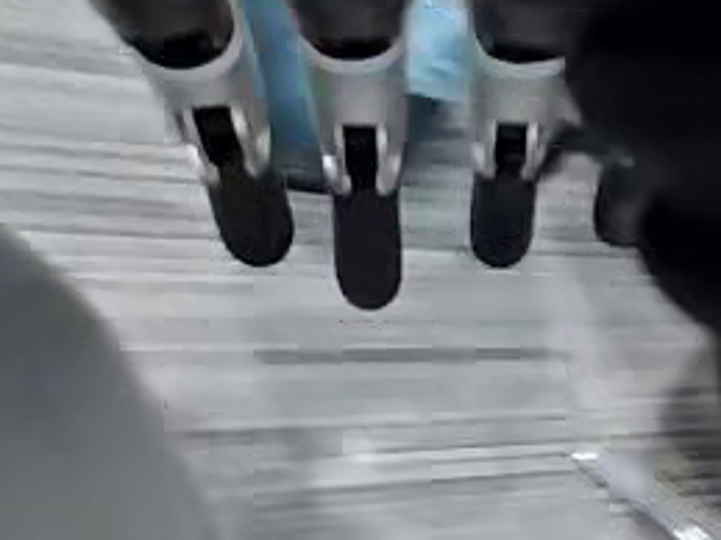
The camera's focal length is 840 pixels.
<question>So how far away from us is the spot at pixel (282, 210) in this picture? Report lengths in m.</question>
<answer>about 0.165 m</answer>
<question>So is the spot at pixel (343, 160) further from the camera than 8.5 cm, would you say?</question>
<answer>yes</answer>
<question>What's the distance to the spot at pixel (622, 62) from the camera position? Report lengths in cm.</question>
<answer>about 6.0 cm</answer>
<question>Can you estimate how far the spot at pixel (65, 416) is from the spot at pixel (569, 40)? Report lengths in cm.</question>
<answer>about 15.3 cm</answer>
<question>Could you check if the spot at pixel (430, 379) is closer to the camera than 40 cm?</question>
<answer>no</answer>
